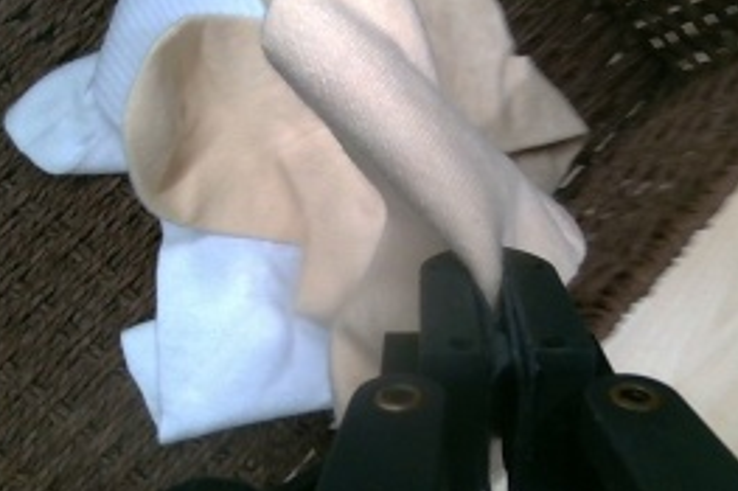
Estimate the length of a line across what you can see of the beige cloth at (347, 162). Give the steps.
True size ~ 13.0 cm
Endpoints: (246, 234), (513, 48)
Size in the image = sqrt((513 - 246)**2 + (234 - 48)**2) = 325 px
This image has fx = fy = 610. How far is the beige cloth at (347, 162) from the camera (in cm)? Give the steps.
Depth = focal length * true size / size in the image = 610 * 13.0 / 325 = 24.4 cm
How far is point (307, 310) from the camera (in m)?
0.221
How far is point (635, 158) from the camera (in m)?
0.234
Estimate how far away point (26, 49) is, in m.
0.231
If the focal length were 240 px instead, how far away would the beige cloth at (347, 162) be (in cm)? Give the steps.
Depth = focal length * true size / size in the image = 240 * 13.0 / 325 = 9.6 cm
